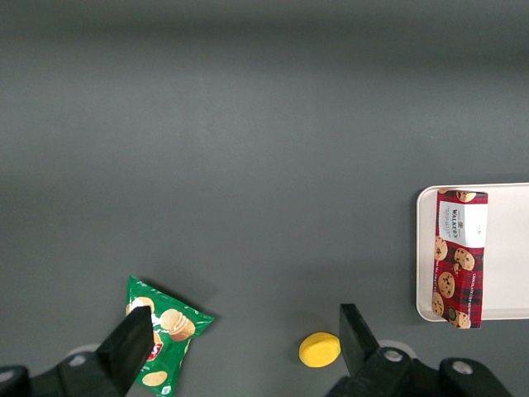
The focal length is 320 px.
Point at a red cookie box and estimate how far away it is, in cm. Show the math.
Pixel: (459, 256)
Edges: (456, 325), (462, 191)
Size in the image = √((462 − 456)² + (325 − 191)²) = 134 px
True size ≈ 23.6 cm
Depth = focal length × true size ÷ size in the image = 320 × 23.6 ÷ 134 = 56.4 cm
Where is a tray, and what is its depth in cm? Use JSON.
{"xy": [509, 248], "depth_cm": 61.6}
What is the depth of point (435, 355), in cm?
64.1
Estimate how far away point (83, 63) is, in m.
0.595
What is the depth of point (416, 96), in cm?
59.6
